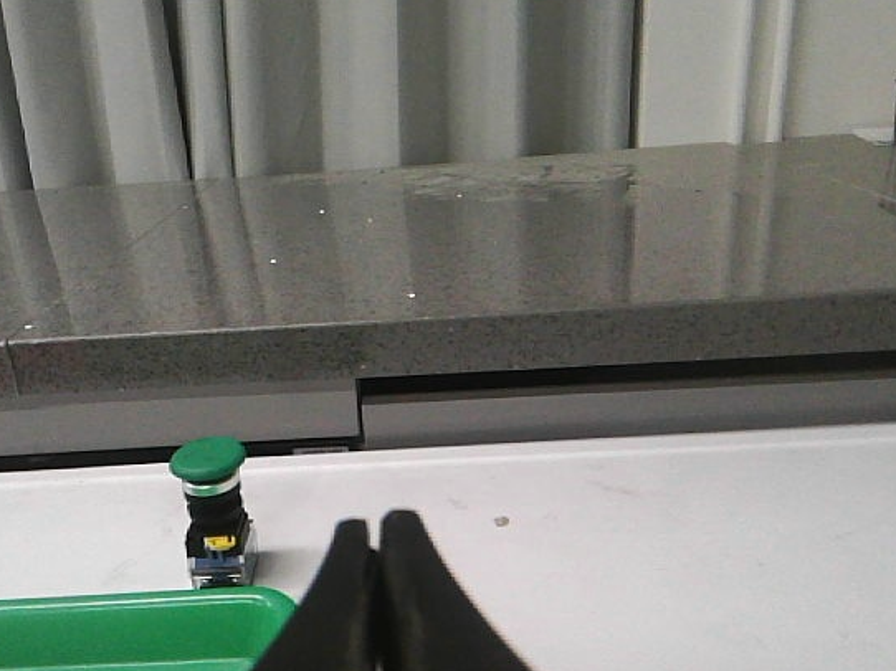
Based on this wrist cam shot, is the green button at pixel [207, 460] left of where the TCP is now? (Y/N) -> Y.
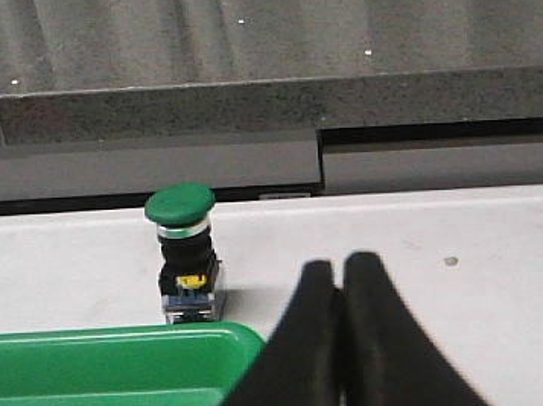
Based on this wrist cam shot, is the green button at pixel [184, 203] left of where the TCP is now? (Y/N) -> Y.
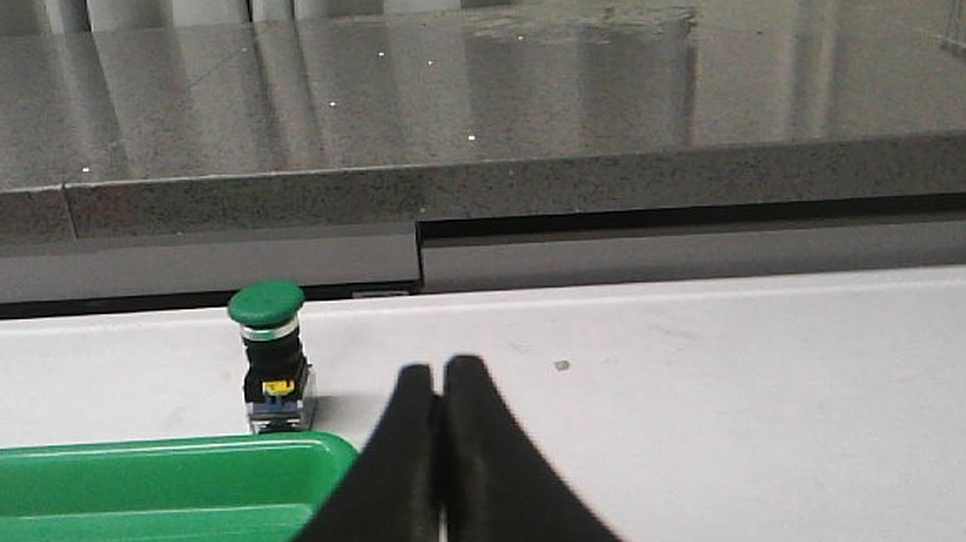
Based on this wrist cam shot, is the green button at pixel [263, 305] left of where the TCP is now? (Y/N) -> Y.
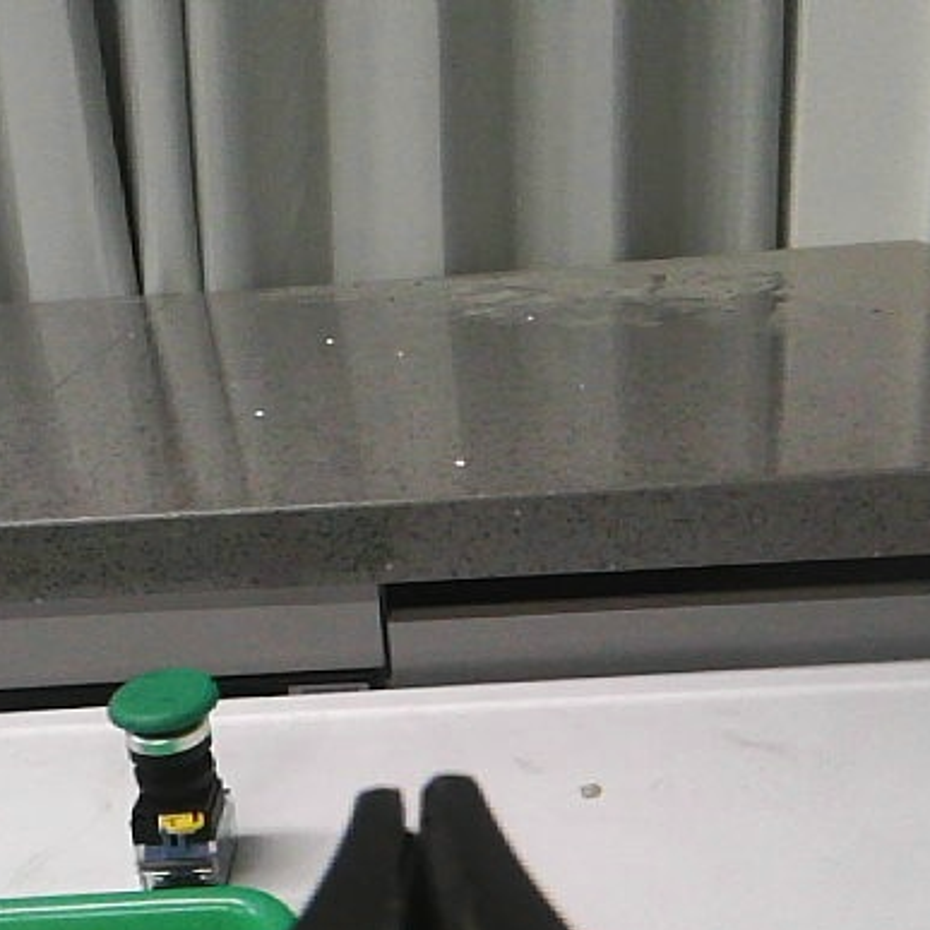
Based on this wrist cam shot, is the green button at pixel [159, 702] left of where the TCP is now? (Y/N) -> Y.
